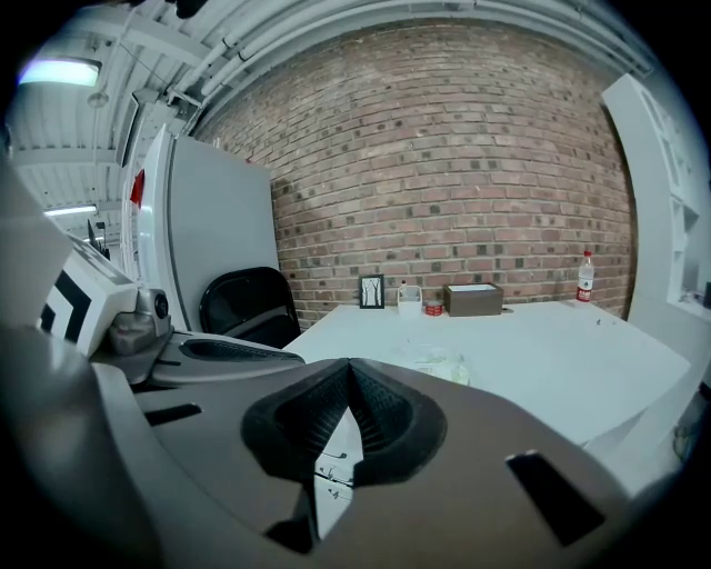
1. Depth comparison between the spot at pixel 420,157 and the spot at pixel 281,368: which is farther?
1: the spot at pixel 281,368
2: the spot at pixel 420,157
2
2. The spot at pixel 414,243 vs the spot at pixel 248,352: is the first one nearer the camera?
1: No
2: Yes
1
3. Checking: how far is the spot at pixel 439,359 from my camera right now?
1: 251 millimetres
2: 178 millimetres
1
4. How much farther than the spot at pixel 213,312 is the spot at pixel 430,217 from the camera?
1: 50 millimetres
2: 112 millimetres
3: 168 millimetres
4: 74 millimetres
3
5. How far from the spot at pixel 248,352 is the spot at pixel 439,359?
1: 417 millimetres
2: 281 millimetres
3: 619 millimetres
2
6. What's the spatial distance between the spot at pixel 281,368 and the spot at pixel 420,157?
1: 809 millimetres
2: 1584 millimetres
1
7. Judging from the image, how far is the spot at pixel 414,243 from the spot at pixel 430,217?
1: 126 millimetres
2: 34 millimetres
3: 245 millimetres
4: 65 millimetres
1
